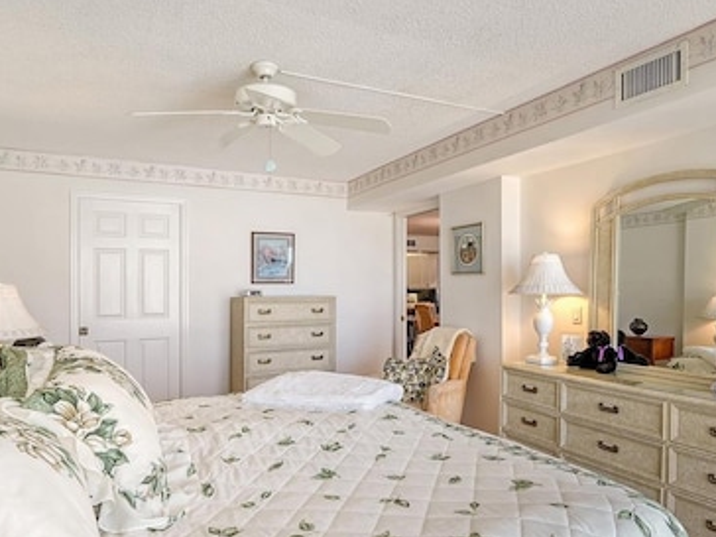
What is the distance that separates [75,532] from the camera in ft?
2.61

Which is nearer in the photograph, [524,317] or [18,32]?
[18,32]

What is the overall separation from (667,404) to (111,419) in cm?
239

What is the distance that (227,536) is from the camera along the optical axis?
4.09 feet

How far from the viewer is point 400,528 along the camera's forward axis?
1.27 metres

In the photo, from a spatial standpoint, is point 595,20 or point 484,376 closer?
point 595,20

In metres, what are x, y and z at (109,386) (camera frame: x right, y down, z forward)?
(-0.73, 0.35, 1.52)

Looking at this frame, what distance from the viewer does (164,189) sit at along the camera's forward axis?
469 centimetres

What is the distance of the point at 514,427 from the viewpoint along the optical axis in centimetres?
329

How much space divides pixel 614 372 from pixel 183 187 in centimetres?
379

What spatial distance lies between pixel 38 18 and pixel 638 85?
2634 millimetres

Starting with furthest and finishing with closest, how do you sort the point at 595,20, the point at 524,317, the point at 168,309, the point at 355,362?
1. the point at 355,362
2. the point at 168,309
3. the point at 524,317
4. the point at 595,20

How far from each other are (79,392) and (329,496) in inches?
29.2

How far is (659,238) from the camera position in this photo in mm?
2916

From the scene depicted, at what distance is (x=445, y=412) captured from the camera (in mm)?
3644

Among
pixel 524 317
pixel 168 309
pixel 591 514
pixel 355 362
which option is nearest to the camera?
pixel 591 514

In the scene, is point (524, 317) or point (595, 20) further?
point (524, 317)

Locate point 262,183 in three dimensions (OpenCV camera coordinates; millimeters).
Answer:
(-930, -821, 5092)

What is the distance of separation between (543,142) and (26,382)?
8.96ft

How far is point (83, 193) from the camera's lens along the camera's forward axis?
440 cm

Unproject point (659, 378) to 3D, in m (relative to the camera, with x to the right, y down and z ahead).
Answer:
(1.65, 0.60, 2.82)

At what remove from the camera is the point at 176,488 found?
1473 mm

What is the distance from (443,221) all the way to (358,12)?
2588mm
